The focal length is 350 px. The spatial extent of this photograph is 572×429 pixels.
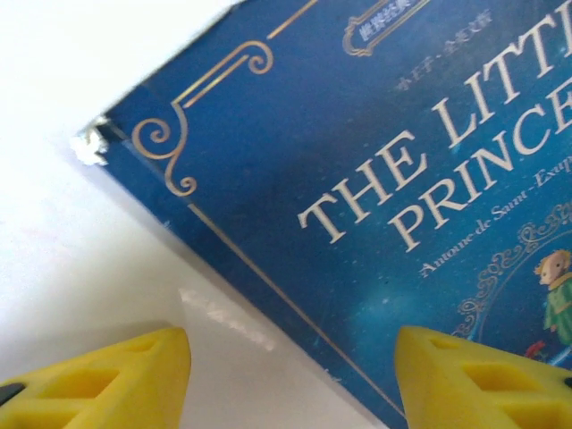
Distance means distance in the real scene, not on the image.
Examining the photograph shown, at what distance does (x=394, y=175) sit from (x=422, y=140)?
1.1cm

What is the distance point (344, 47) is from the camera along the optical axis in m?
0.078

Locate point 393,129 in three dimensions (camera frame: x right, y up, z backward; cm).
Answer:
(2.7, 2.1, -8.9)

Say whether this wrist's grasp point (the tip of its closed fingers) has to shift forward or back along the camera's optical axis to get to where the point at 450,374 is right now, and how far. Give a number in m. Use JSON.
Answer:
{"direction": "back", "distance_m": 0.028}

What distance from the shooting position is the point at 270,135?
3.17 inches

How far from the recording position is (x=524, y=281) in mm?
124

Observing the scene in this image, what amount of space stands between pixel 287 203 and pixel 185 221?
0.081 ft

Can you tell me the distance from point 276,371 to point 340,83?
8.5 cm

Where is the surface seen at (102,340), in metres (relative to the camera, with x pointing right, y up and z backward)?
(-0.046, -0.031, -0.087)

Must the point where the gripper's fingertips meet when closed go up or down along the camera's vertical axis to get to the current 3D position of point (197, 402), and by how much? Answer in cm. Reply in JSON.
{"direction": "down", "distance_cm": 2.1}

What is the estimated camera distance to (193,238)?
8.4 centimetres

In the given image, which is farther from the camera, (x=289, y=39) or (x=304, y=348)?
(x=304, y=348)

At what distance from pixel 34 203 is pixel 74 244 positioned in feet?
0.038

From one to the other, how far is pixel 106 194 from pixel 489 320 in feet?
0.429

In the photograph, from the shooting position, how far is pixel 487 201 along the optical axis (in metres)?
0.106

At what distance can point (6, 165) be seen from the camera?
0.068 m

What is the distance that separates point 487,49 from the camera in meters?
0.088

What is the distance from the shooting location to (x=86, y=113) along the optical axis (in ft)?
0.226

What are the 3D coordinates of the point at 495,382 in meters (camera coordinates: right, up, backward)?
(0.043, -0.035, -0.072)

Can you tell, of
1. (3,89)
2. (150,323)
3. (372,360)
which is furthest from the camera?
(372,360)

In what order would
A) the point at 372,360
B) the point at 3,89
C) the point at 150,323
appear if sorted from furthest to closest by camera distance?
the point at 372,360 → the point at 150,323 → the point at 3,89

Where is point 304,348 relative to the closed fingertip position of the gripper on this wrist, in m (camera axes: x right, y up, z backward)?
(0.004, -0.006, -0.013)

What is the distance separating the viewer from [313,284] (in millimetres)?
99

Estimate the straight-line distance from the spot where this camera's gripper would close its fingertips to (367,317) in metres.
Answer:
0.028

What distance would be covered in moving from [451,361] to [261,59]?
7.4 cm

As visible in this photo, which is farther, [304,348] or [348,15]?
[304,348]
